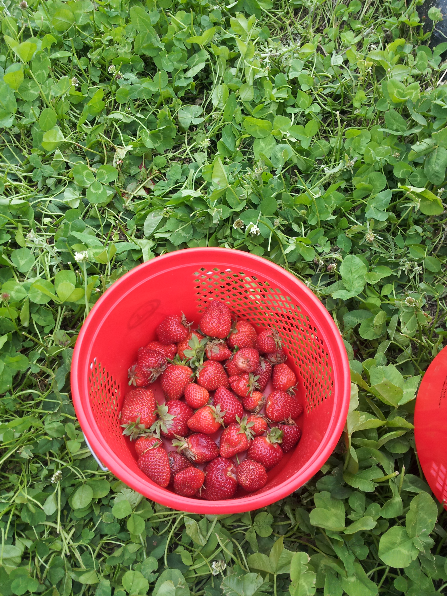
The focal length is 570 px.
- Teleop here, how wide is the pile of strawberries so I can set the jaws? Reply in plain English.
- The pile of strawberries has a width of 155 millimetres.
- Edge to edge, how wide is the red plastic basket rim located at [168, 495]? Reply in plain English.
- The true width of the red plastic basket rim located at [168, 495] is 204 millimetres.
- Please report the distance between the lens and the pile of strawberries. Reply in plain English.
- The distance from the camera to the pile of strawberries comes out to 493 millimetres.
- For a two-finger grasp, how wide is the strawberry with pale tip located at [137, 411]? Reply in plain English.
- Side to side, the width of the strawberry with pale tip located at [137, 411] is about 30 millimetres.
